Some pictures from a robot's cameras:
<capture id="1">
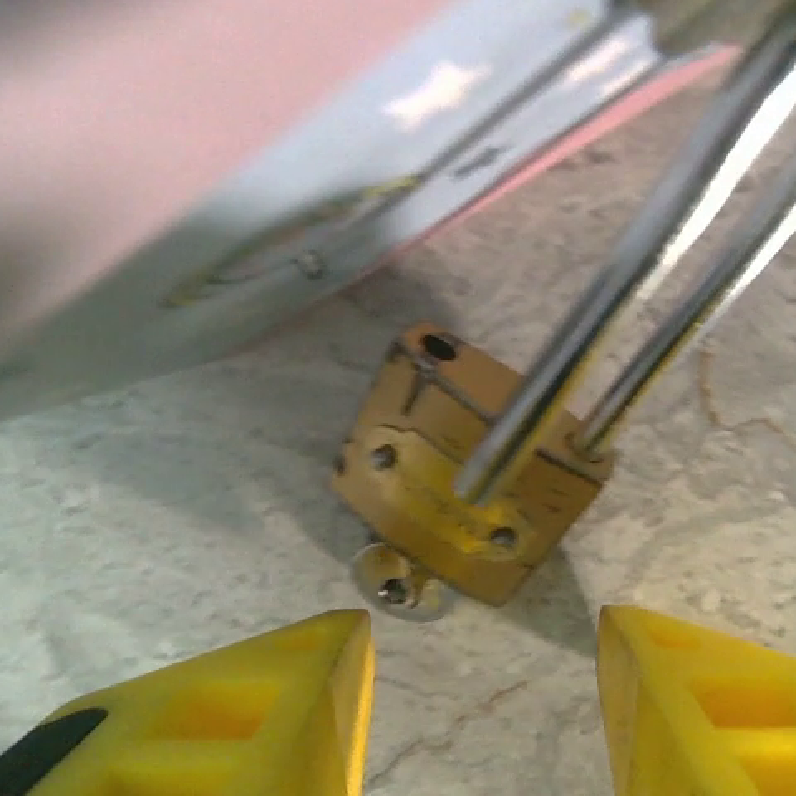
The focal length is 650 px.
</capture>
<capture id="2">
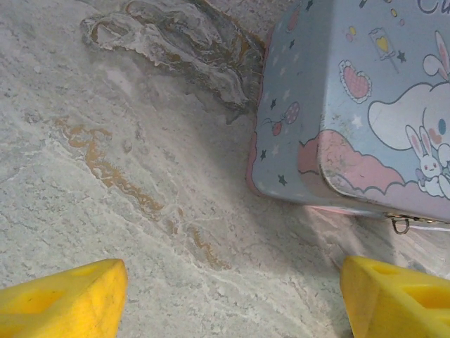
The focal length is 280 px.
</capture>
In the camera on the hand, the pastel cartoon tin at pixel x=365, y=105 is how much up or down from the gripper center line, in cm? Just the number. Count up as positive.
4.5
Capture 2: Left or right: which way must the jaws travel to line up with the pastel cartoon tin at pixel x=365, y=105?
right
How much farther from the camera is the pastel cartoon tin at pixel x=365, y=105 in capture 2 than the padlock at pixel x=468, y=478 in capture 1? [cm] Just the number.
3.9
